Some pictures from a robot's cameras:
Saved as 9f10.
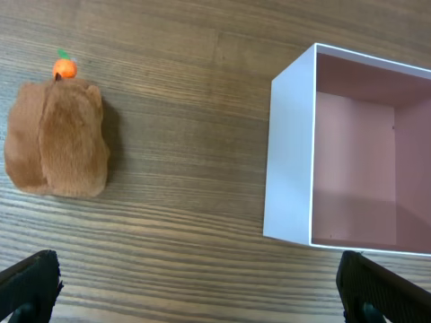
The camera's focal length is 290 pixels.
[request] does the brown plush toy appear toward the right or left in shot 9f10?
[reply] left
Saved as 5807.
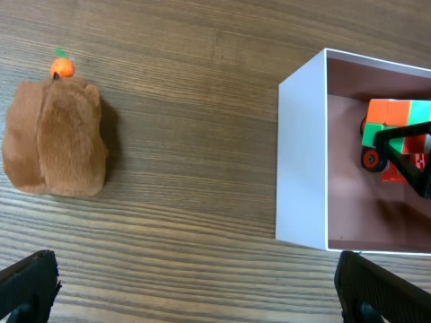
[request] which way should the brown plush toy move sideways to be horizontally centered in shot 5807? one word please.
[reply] right
